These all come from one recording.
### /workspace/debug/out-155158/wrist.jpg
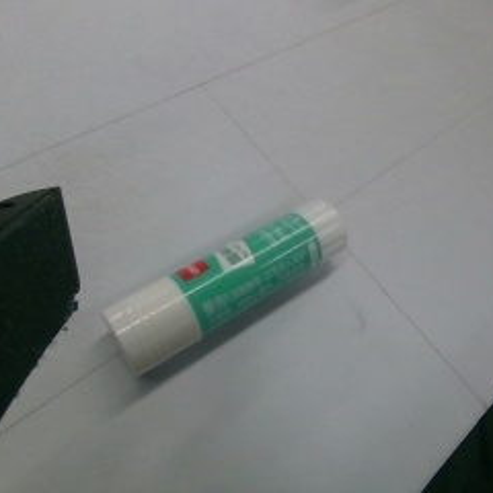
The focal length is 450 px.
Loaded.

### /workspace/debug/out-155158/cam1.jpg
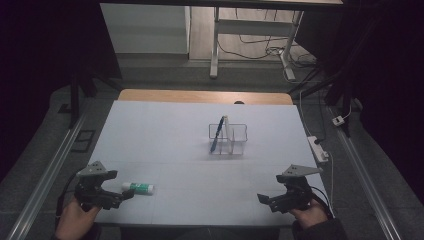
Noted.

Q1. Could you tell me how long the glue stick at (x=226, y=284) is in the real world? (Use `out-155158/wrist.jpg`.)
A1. 9.5 centimetres

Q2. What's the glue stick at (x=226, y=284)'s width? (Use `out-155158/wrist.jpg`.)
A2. 2.5 centimetres

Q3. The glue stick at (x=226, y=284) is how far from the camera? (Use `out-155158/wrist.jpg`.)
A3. 15.7 centimetres

